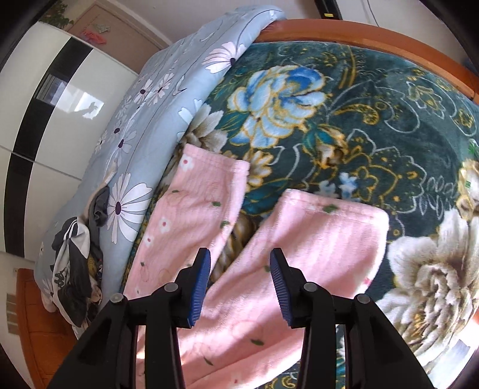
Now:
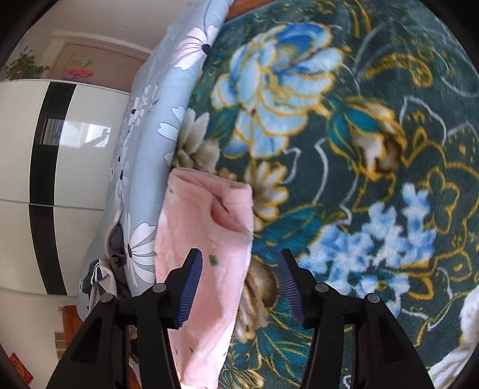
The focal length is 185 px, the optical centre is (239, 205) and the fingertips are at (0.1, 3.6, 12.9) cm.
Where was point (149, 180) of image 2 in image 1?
[159, 150]
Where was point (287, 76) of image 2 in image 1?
[287, 103]
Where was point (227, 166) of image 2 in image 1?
[231, 150]
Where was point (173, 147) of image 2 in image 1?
[185, 129]
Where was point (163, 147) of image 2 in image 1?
[178, 127]
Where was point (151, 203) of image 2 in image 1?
[156, 168]
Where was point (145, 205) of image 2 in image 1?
[149, 168]
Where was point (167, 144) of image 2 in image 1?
[182, 125]
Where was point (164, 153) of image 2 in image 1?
[177, 131]
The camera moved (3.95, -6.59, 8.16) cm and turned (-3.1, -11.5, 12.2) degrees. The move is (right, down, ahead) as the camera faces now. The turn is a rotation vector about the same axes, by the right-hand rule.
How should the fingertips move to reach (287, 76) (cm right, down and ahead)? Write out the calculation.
In image 1: (287, 103)
Lens distortion: too large to triangulate
Depth by eye ~ 15.3 cm
Right of the camera ~ 5.1 cm
Down from the camera ~ -13.5 cm
Offset = (right, down, depth) - fingertips = (5.1, -13.5, 15.3) - (0.1, 3.6, 12.9) = (5.0, -17.1, 2.4) cm
Between the fingers? no
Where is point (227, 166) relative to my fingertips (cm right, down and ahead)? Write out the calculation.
In image 1: (231, 150)
Lens distortion: small
Without the rotation = (231, 150) rotated by (3.1, 11.5, -12.2) degrees = (255, 138)
Disparity in x = 255 - 227 = 28 px
Pixels from centre = 255 - 239 = 16 px
Depth = (focal length * move right - pixels from centre * move ahead) / disparity = (185 * 3.95 - 16 * 8.16) / 28 = (730.75 - 130.56) / 28 = 600.19 / 28 = 21.4 cm
Right of the camera ~ -1.4 cm
Down from the camera ~ -4.7 cm
Offset = (right, down, depth) - fingertips = (-1.4, -4.7, 21.4) - (0.1, 3.6, 12.9) = (-1.5, -8.3, 8.5) cm
Between the fingers? no
